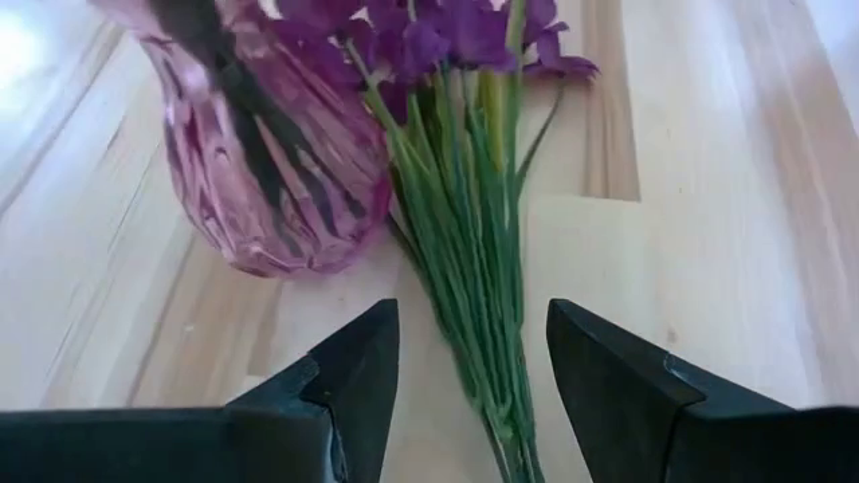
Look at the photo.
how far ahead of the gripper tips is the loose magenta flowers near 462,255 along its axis 1.6 inches
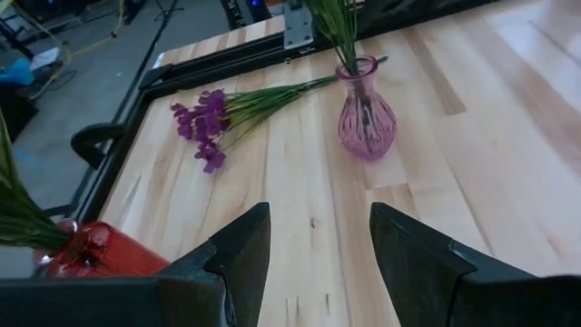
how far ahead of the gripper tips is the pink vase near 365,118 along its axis 7.4 inches
